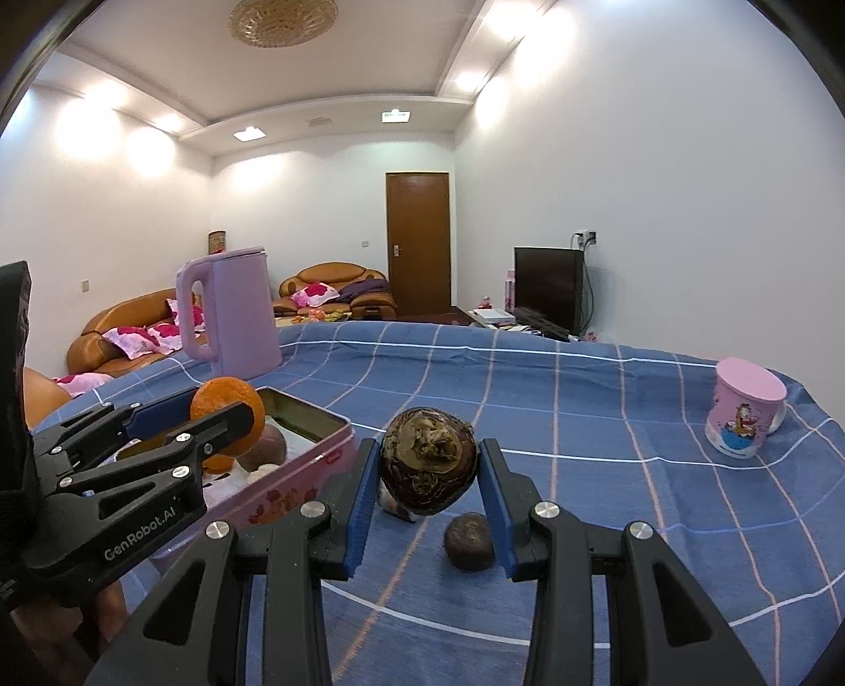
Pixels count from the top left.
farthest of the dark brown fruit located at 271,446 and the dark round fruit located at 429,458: the dark brown fruit
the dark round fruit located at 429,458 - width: 3.6 cm
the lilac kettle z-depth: 47.1 cm
